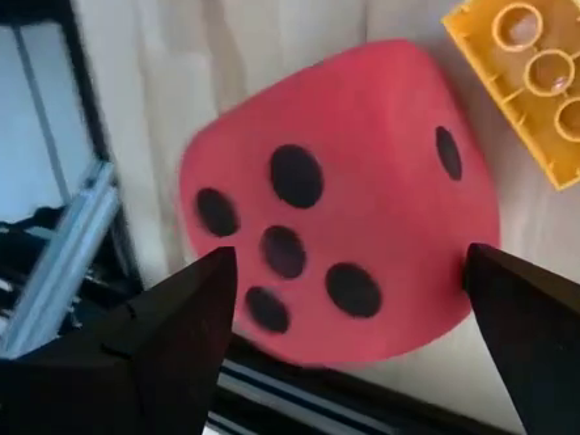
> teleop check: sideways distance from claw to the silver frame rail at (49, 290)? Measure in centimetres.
left 17.5
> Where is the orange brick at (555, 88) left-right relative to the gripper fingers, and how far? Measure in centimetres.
right 5.6
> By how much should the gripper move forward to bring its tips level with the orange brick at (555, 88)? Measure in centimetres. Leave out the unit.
2.8
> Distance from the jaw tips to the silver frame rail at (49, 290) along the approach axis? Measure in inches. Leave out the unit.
4.9
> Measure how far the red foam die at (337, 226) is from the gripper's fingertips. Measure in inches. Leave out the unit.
0.5
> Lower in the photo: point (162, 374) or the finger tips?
point (162, 374)
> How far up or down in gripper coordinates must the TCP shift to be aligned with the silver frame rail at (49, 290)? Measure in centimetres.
down 8.7
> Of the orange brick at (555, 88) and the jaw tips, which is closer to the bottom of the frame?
the jaw tips
